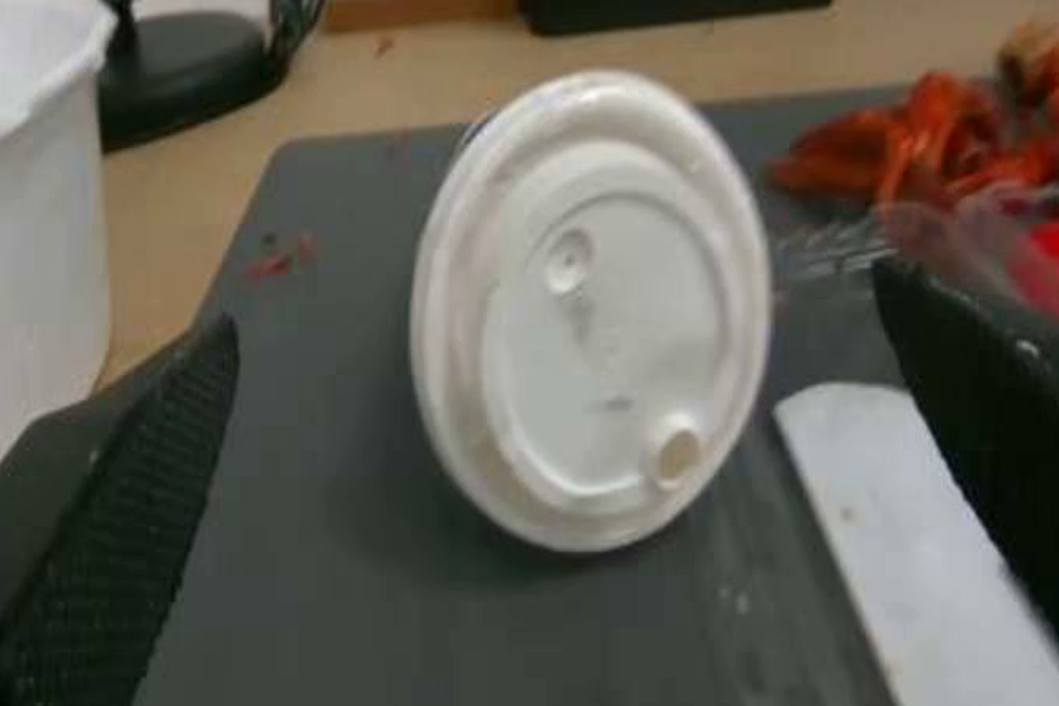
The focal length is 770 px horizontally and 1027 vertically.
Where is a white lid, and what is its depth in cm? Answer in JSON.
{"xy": [590, 328], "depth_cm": 17.6}
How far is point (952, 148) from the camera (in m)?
0.31
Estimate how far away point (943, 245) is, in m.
0.25
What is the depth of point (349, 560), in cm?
20.4
